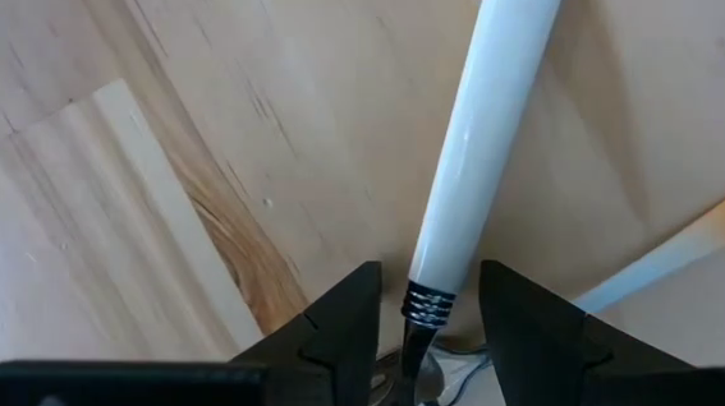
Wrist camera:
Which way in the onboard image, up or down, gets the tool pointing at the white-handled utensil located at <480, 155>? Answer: up
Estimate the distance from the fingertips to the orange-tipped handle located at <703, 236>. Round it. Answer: roughly 7 cm
